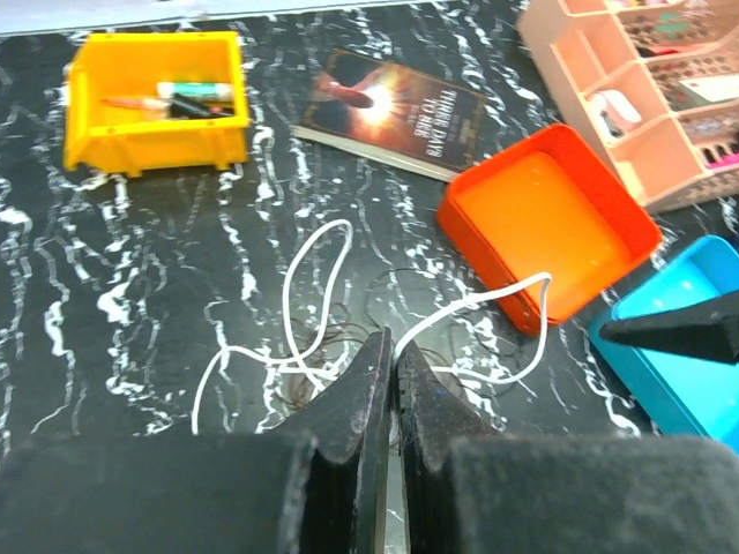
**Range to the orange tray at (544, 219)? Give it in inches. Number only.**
22.8

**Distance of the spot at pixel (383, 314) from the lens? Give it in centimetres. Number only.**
51.9

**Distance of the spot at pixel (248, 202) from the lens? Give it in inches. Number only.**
21.5

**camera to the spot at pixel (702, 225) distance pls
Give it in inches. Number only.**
24.0

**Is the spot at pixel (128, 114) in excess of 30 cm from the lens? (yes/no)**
Yes.

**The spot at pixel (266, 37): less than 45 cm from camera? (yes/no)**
No.

